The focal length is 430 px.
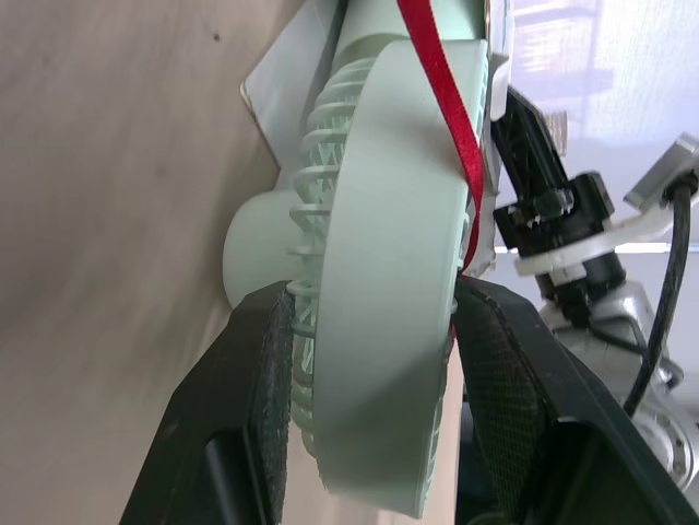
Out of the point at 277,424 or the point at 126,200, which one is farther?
the point at 126,200

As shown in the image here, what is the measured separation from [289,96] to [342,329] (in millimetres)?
136

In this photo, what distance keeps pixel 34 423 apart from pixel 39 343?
1.7 centimetres

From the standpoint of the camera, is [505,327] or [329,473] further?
[329,473]

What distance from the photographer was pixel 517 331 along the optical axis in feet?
0.222

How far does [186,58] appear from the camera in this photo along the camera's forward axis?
0.134m

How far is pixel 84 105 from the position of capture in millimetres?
103

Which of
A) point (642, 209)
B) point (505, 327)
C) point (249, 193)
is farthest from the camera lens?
point (642, 209)

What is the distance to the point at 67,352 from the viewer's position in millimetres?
99

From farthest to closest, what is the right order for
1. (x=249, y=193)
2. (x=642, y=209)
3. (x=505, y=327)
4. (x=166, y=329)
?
(x=642, y=209) → (x=249, y=193) → (x=166, y=329) → (x=505, y=327)

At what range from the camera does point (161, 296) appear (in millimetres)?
125

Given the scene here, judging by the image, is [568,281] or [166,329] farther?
[568,281]

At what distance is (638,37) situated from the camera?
0.841 m

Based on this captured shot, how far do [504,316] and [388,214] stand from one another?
0.027m

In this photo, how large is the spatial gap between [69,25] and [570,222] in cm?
24.4

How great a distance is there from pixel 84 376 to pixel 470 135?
102mm

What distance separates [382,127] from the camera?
0.279 ft

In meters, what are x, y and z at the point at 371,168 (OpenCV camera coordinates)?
(0.004, -0.018, 0.083)

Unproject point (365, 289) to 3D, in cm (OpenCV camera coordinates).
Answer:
(0.3, 0.5, 8.0)

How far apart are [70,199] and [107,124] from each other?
23 millimetres

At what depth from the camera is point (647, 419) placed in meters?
0.224

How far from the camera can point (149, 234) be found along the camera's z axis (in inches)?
4.79

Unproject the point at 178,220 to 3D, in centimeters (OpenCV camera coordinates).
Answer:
(-5.3, -1.3, 13.2)
